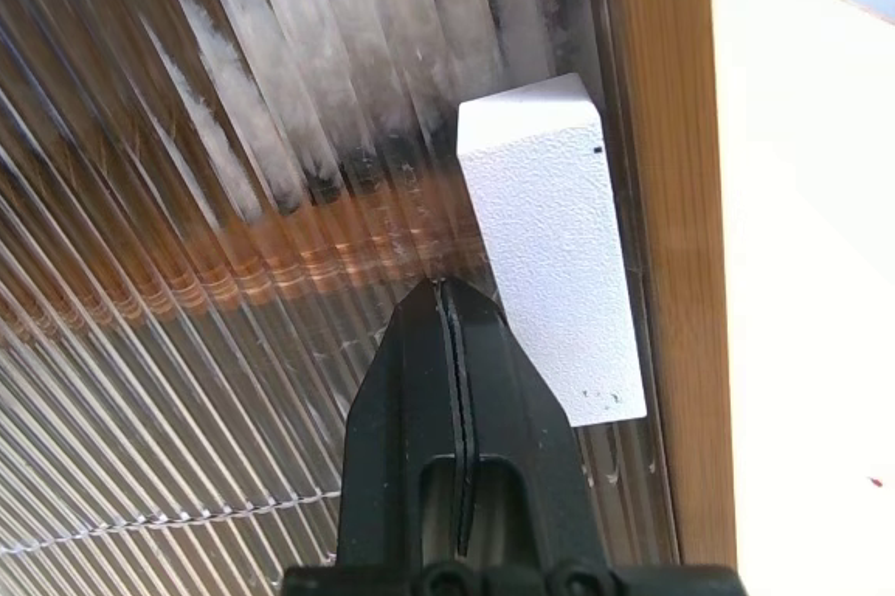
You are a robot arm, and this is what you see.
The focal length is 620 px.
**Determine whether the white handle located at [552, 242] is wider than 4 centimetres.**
nope

